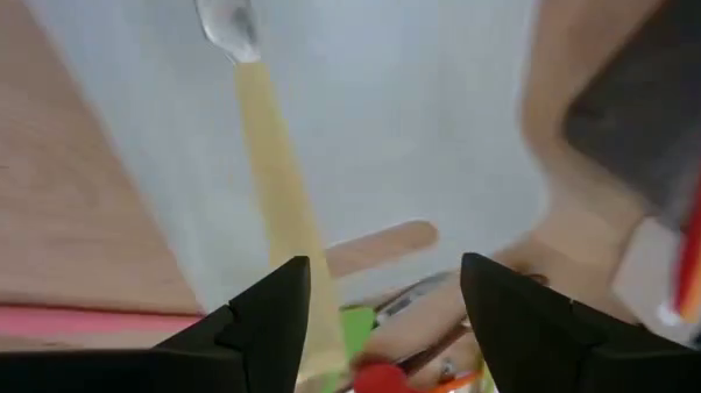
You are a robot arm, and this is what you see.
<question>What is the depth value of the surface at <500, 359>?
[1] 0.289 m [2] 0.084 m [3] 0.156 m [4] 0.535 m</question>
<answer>[2]</answer>
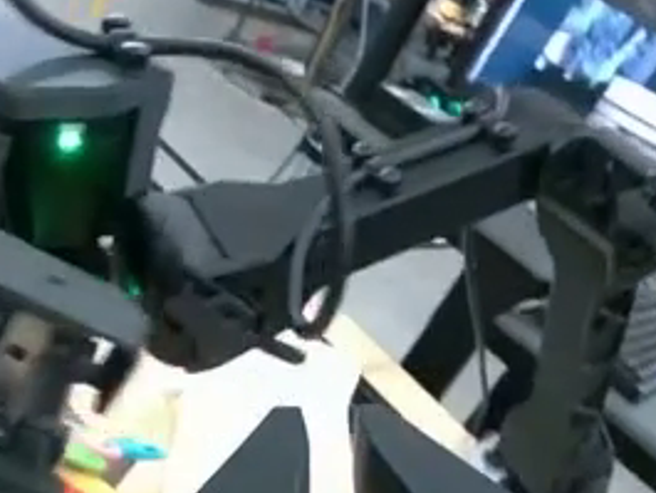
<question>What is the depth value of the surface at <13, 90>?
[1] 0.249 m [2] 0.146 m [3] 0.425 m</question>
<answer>[1]</answer>
